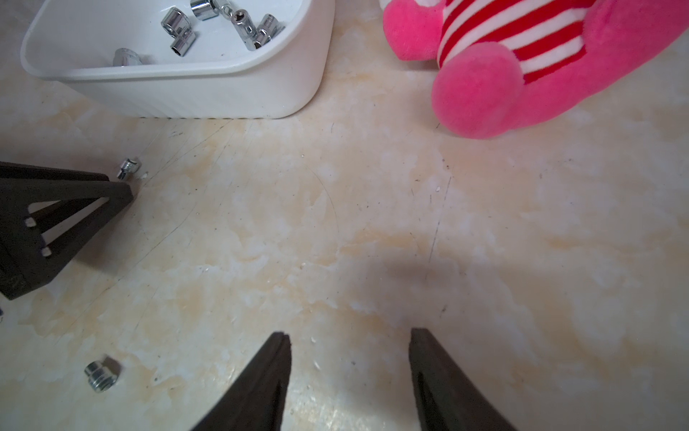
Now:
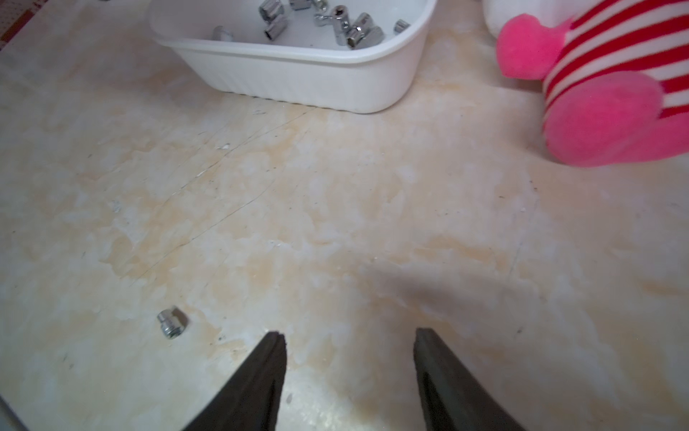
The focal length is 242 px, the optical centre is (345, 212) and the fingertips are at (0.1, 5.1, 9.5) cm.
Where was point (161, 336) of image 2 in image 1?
[91, 391]
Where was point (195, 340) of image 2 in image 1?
[130, 386]
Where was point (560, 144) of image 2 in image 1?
[445, 122]
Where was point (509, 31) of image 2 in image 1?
[389, 15]
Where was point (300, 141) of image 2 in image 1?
[220, 157]
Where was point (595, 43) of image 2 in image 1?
[464, 17]
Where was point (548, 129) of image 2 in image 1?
[433, 109]
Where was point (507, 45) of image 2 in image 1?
[391, 29]
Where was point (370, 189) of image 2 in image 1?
[293, 194]
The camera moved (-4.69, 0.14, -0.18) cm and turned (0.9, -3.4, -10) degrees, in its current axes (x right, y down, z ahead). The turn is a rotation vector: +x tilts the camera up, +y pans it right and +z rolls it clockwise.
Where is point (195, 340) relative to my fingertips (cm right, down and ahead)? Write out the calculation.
In image 1: (130, 386)
Lens distortion: small
With the camera's turn undone = (130, 386) rotated by (-0.9, 3.4, 10) degrees = (127, 345)
Shift in x = 127 - 195 = -68 px
Pixels from centre = 127 - 345 = -218 px
Depth = (focal length * move right - pixels from centre * move ahead) / shift = (242 * (-4.69) - (-218) * (-0.18)) / (-68) = (-1134.98 - 39.24) / (-68) = -1174.22 / (-68) = 17.3 cm
Right of the camera: about -10.8 cm
Down from the camera: about 8.7 cm
From the fingertips = (right, down, depth) - fingertips = (-10.8, 8.7, 17.3) - (0.1, 5.1, 9.5) = (-10.9, 3.6, 7.8) cm
Is that point where the fingertips would close? no
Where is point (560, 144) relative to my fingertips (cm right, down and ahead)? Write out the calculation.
In image 1: (445, 122)
Lens distortion: small
With the camera's turn undone = (445, 122) rotated by (-0.9, 3.4, 10) degrees = (476, 144)
Shift in x = 476 - 560 = -84 px
Pixels from centre = 476 - 345 = 131 px
Depth = (focal length * move right - pixels from centre * move ahead) / shift = (242 * (-4.69) - 131 * (-0.18)) / (-84) = (-1134.98 - (-23.58)) / (-84) = -1111.4 / (-84) = 13.2 cm
Right of the camera: about 11.8 cm
Down from the camera: about -3.4 cm
From the fingertips = (right, down, depth) - fingertips = (11.8, -3.4, 13.2) - (0.1, 5.1, 9.5) = (11.7, -8.5, 3.7) cm
Is that point where the fingertips would close? no
